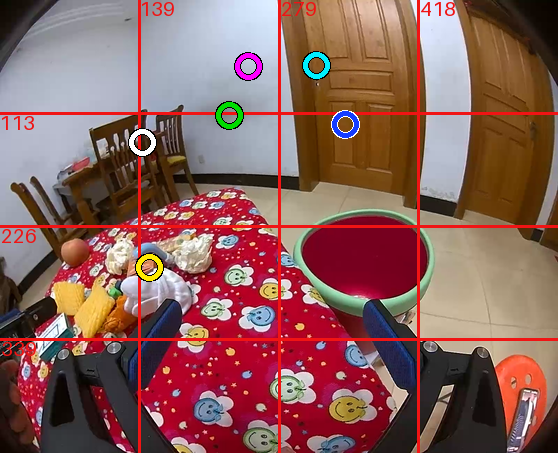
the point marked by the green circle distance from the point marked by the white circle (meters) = 0.90
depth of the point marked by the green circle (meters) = 1.70
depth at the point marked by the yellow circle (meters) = 0.24
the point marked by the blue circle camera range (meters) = 1.52
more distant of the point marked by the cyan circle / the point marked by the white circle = point marked by the cyan circle
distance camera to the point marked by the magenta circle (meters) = 1.34
